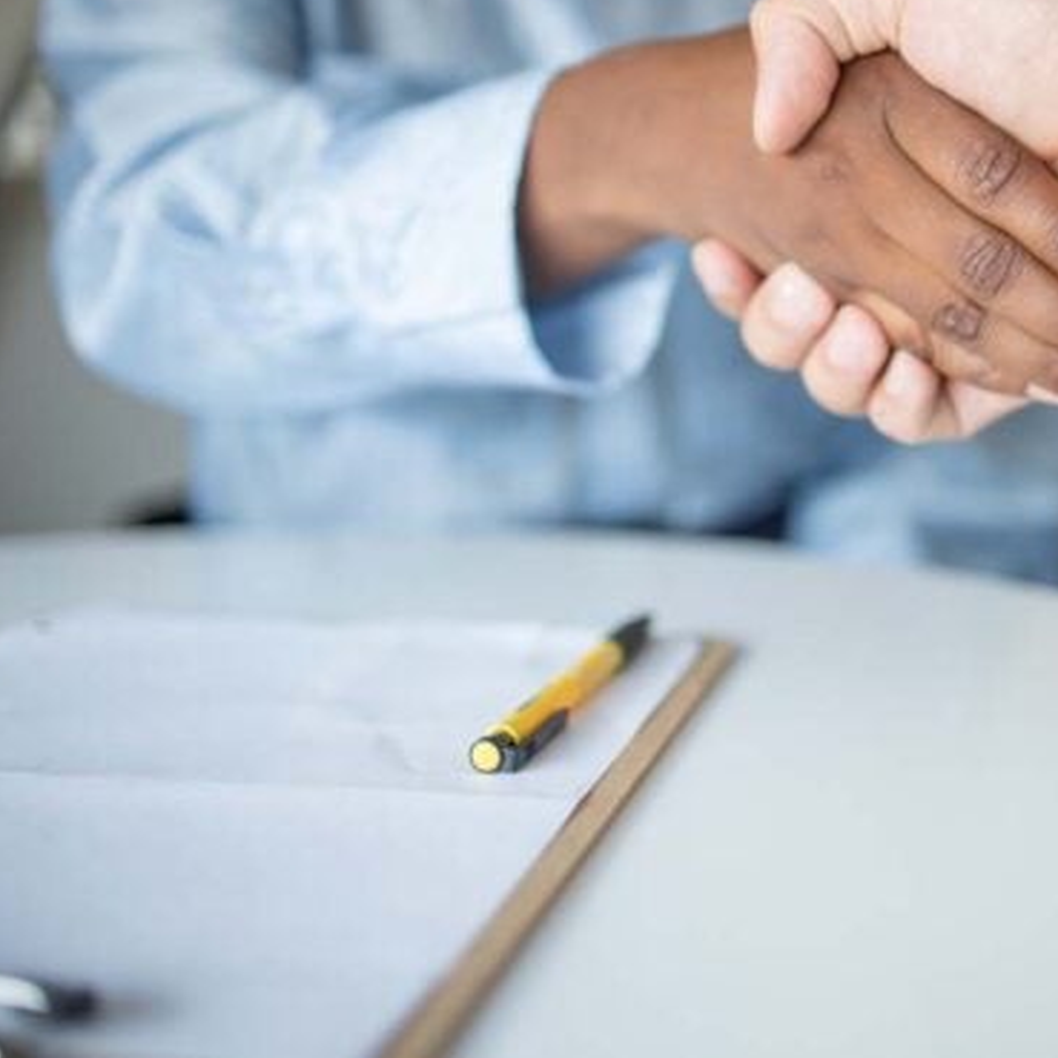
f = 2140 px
> Measure how far the yellow pen @ (557, 701) and point (371, 273) are from each other. I need it in millimetres.
389
> Determine whether the yellow pen @ (557, 701) is positioned farther from the camera than point (620, 202).
no
> How far from the camera would you say point (268, 328) is, in millimetres?
1171
> Camera-to-point (371, 273) range, in millimetres?
1115
> Estimate the camera's range to point (514, 354). I need it in millimetres.
1109
> If you measured straight from point (620, 202) to point (268, 328) with a ruler, what would you get, in millimetres?
249
